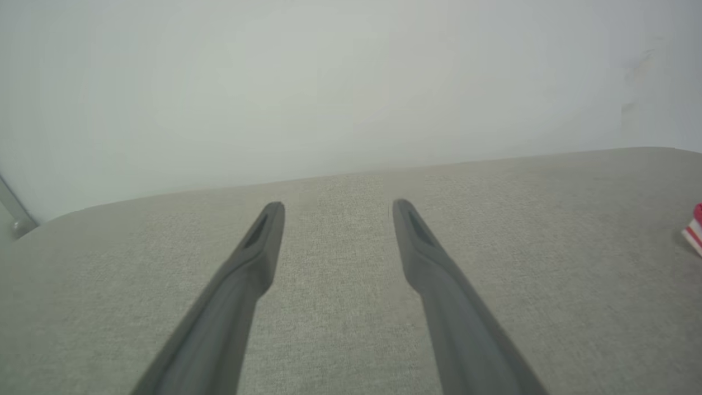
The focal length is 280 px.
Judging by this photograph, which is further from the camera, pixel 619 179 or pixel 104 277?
pixel 619 179

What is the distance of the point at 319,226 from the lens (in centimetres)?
29.3

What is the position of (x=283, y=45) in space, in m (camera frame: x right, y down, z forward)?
(-0.118, -0.269, 0.470)

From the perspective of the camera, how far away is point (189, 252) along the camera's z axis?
272 mm

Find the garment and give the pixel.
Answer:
[700,230]

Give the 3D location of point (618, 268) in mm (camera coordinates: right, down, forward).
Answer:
(222, 59, 218)

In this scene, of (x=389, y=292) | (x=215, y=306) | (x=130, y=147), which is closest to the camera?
(x=215, y=306)

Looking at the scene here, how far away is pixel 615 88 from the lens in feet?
1.83

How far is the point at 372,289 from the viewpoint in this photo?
0.718 feet

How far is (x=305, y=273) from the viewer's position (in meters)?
0.24

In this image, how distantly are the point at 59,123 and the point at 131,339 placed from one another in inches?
22.73

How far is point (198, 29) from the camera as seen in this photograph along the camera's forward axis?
44.7 cm

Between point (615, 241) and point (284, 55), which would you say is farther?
point (284, 55)

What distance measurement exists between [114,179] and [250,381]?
628 millimetres

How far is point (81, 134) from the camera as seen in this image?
523mm

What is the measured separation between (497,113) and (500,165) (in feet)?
0.74

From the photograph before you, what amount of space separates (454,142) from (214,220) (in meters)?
0.49

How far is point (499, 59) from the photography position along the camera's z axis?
51.2 cm
